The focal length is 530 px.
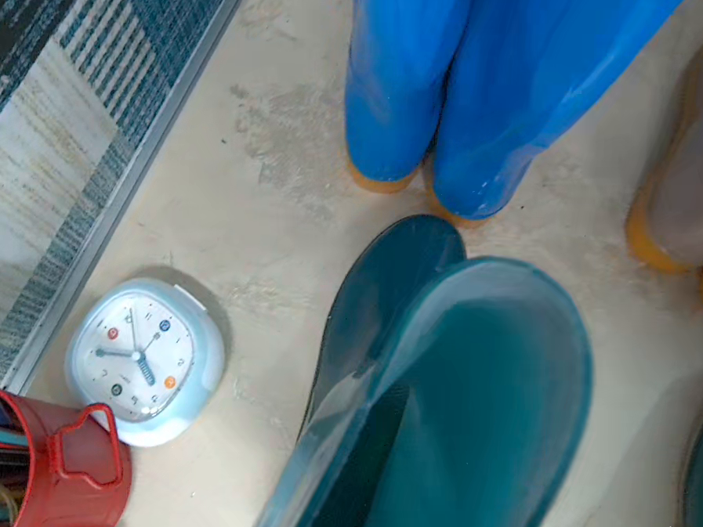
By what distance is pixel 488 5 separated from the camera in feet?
0.828

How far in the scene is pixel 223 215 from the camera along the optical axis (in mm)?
417

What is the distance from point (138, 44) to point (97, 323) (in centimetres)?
21.6

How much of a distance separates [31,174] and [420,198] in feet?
0.936

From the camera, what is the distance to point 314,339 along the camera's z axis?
0.387 metres

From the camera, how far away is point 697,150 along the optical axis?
1.149 ft

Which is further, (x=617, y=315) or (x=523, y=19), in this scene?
(x=617, y=315)

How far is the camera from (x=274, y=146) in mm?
435

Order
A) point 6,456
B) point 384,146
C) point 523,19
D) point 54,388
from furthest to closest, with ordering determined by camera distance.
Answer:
point 54,388 → point 384,146 → point 6,456 → point 523,19

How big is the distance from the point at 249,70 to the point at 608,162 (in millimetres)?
301

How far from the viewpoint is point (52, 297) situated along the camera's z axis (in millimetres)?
406

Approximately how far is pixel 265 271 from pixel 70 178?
16.7 cm

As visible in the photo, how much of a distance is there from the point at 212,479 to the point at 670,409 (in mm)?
322

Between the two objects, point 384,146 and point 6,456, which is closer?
point 6,456

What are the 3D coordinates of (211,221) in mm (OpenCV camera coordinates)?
(-114, -31, 416)

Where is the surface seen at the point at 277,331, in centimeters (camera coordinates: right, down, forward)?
(-5.7, 4.8, 38.8)

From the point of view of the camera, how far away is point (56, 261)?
1.342 feet

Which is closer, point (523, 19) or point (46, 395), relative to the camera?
point (523, 19)

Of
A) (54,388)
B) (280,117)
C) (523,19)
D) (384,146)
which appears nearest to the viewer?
(523,19)

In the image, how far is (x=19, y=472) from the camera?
0.272m

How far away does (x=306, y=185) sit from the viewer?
0.424 meters

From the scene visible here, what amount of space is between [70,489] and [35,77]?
0.805ft

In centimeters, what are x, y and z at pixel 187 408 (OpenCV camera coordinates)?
(-11.2, 9.2, 34.5)
